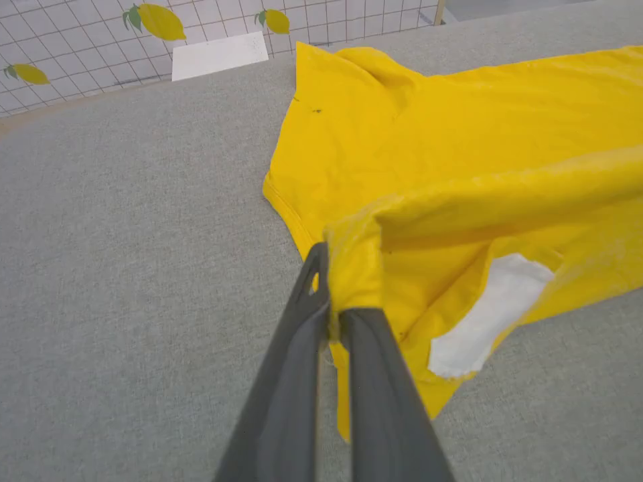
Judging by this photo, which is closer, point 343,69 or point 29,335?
point 29,335

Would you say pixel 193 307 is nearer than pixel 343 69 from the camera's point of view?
Yes

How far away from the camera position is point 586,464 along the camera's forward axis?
6.90 inches

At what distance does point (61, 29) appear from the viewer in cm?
64.7

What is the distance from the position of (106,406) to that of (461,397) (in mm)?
214

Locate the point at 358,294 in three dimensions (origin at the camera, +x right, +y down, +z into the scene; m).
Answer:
(0.009, 0.013, 0.082)

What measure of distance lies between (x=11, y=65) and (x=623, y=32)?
1102 mm

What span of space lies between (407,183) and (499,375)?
14.0 cm

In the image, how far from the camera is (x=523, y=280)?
0.139 m

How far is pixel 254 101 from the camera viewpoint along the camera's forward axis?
1.032 feet

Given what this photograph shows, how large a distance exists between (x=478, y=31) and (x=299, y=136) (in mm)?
261

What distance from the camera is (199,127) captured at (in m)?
0.301

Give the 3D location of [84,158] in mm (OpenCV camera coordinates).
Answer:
(-222, -78, 297)

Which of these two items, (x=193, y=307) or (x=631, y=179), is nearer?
(x=631, y=179)

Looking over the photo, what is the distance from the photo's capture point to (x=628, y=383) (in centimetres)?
18.7

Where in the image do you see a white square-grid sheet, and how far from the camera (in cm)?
[63, 47], 67.7 cm

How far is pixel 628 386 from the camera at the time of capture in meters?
0.187

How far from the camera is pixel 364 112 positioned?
284mm
